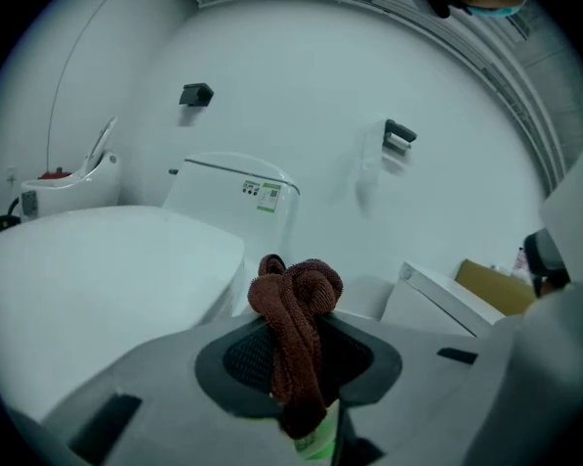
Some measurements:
Where along the depth axis is the surface at <252, 337>, counting from the camera? Reply in plain English.
=> Maybe 64 mm.
Depth to the cloth, please. Reply in plain English.
=> Around 71 mm.
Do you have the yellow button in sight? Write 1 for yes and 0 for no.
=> 0
